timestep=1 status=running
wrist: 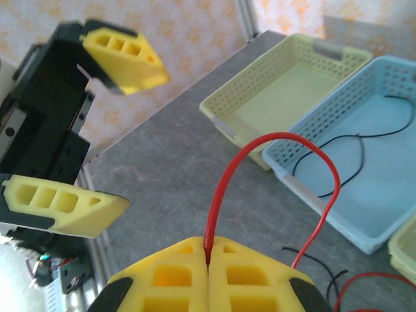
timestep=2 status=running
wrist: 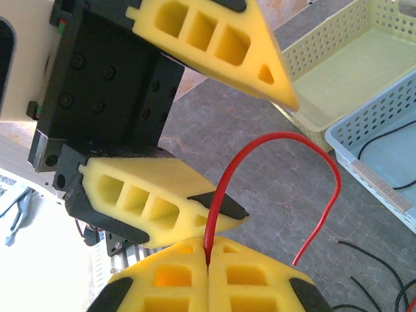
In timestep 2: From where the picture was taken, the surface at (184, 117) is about 0.673 m away.
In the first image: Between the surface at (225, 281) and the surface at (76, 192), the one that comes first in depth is the surface at (225, 281).
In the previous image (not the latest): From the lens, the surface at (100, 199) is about 0.144 m away.
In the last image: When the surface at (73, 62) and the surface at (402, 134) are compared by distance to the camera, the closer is the surface at (73, 62).
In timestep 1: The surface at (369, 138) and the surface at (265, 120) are 0.209 m apart.
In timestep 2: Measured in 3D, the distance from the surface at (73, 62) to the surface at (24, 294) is 0.715 m.
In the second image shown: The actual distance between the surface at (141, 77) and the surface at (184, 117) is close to 0.549 m.
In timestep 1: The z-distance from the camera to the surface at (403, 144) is 0.423 m.
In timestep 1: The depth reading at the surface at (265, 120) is 0.575 m.
